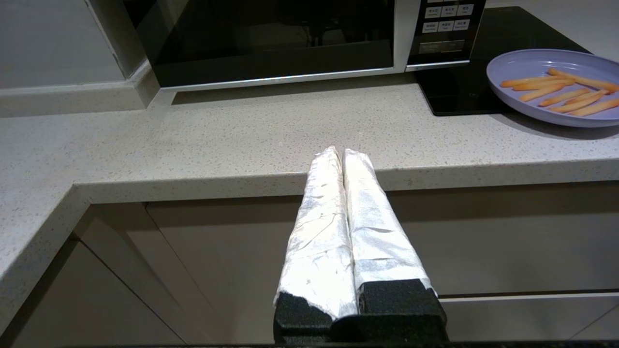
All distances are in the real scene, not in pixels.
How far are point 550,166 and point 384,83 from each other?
247 mm

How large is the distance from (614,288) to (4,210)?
0.940 metres

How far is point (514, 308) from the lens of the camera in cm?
58.7

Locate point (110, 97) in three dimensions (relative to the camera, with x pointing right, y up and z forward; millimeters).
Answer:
(-311, 125, 488)

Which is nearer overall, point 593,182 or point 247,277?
point 593,182

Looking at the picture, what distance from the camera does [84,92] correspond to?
48.2 centimetres

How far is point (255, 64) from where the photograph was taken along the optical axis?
1.564 feet

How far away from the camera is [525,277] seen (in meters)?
0.536

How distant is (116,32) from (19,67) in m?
0.166

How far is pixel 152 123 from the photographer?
18.52 inches

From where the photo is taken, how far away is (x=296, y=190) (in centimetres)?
38.9

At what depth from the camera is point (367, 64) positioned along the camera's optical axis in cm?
47.2

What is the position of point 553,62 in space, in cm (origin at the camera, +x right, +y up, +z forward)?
(37.4, 17.5, 47.4)

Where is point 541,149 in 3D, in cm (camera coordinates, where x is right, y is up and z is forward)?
(27.4, 3.2, 36.5)

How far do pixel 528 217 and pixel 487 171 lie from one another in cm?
12.6

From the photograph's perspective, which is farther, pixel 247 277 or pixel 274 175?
pixel 247 277

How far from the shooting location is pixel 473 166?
1.179 feet

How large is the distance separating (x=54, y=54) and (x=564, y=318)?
100.4cm

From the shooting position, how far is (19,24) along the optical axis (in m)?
0.428

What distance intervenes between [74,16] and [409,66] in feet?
1.548
